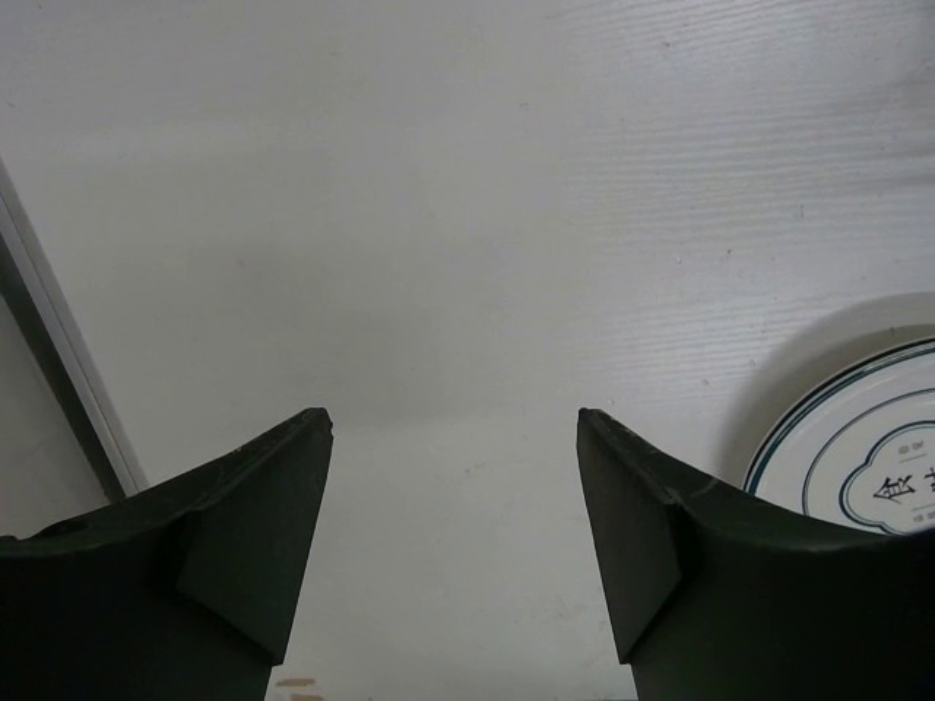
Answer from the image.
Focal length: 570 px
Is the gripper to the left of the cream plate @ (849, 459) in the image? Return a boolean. True
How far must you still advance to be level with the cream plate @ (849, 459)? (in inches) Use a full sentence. The approach-axis offset between the TCP and the cream plate @ (849, 459) is 2.5 in.
